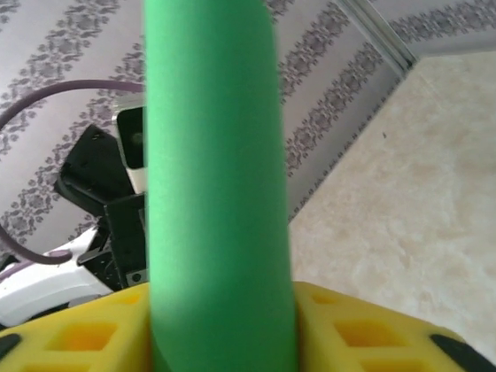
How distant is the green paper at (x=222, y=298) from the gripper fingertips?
1.1 in
